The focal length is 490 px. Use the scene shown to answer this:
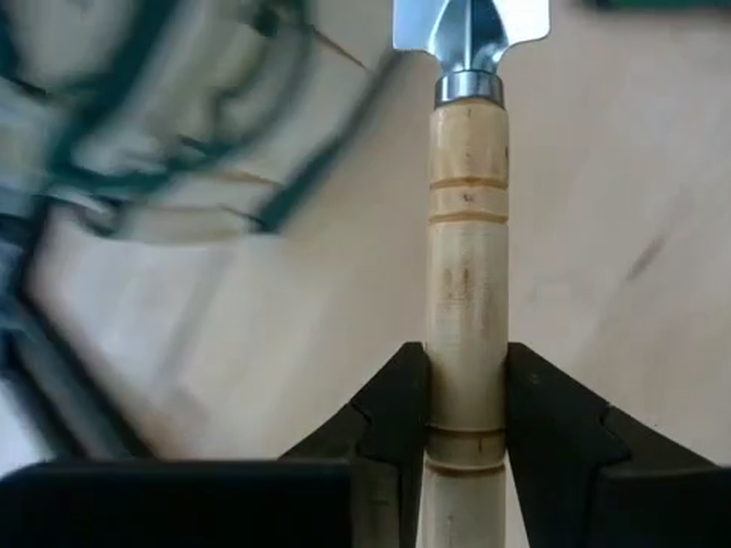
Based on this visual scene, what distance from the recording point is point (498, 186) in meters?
0.096

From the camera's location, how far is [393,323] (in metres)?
0.283

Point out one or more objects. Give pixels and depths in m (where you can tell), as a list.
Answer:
- blade (471, 23)
- wooden-handled trowel (468, 229): 0.094 m

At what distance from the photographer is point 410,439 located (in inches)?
2.49

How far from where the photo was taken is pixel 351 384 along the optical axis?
0.296 m

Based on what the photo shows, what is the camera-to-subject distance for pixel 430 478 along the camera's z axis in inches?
3.55

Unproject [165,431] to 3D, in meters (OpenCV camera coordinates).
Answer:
(-0.151, 0.120, 0.388)

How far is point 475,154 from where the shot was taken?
96 mm

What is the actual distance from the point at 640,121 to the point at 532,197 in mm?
60

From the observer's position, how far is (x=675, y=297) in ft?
0.666

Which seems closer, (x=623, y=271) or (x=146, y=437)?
(x=623, y=271)

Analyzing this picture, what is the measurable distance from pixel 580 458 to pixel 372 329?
0.234 meters

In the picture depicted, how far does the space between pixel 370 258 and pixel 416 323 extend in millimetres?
50

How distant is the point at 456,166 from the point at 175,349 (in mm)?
344

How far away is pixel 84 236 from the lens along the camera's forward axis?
1.566 ft

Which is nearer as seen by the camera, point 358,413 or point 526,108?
point 358,413

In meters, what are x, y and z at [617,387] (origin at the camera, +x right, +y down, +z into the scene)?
(0.115, 0.052, 0.213)
